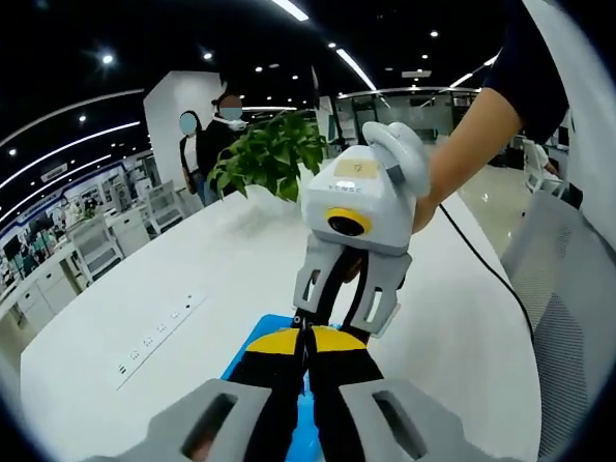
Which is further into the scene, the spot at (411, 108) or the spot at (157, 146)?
That would be the spot at (411, 108).
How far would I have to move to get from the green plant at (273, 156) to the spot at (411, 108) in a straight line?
Close to 584.6 centimetres.
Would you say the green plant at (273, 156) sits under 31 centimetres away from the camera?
no
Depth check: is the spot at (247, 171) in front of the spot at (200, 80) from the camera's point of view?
yes
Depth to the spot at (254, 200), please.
Approximately 102.5 centimetres.
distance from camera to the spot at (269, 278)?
I'd say 43.1 centimetres.
